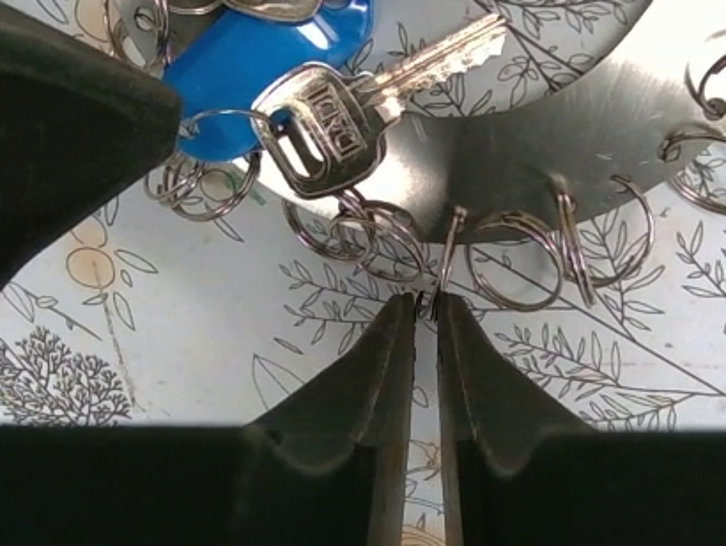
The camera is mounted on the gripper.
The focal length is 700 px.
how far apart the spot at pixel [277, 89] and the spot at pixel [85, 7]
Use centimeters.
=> 5.1 cm
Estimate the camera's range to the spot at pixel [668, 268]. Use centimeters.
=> 14.5 cm
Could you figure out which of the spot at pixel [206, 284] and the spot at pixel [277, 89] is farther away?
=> the spot at pixel [206, 284]
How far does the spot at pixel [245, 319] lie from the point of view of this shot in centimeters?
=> 17.4 cm
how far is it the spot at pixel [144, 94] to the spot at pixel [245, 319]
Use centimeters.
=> 9.2 cm
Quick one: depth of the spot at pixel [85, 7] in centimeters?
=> 15.0 cm
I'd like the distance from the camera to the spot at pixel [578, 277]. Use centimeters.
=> 14.7 cm
